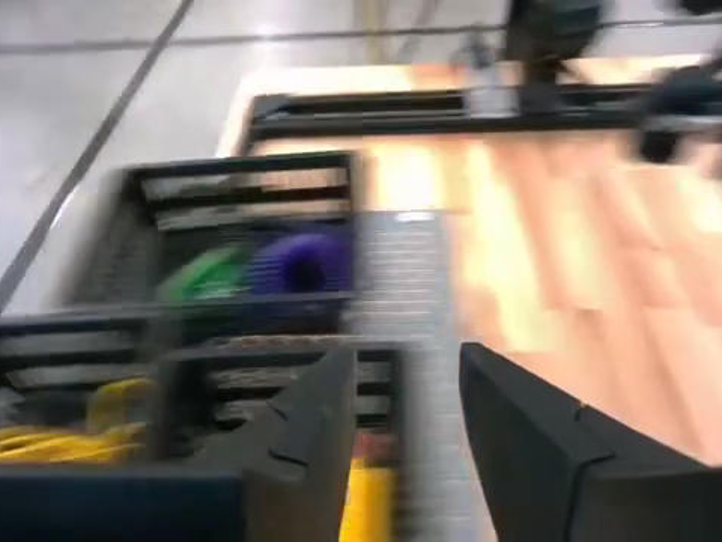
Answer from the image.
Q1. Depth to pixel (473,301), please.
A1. 18.0 in

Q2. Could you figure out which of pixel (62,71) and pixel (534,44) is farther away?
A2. Pixel (62,71)

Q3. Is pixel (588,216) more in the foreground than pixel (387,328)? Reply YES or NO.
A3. NO

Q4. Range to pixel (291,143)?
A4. 24.9 in

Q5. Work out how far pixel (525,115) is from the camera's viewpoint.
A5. 24.1 in

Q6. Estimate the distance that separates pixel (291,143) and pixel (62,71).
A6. 103.9 in

